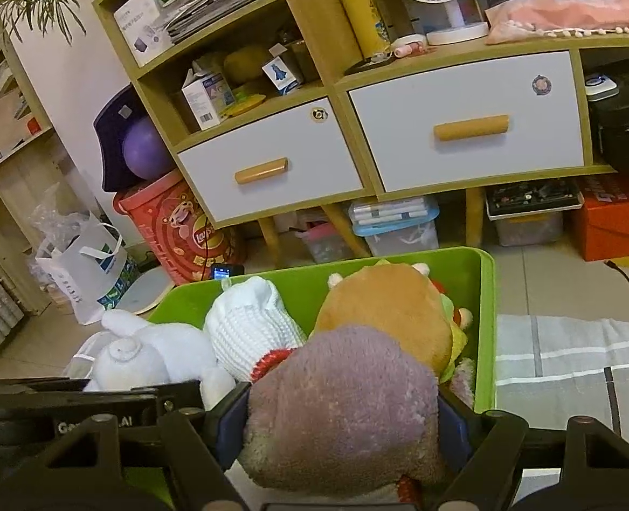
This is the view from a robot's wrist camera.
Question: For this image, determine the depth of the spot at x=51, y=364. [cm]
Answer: 127 centimeters

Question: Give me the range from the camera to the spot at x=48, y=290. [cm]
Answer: 148 centimeters

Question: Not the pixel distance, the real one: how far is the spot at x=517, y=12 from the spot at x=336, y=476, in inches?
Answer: 28 inches

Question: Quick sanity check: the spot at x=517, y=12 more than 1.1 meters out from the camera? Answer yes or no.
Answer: no

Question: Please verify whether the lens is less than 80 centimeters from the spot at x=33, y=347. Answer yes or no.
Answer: no

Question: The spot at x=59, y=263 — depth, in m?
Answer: 1.19 meters

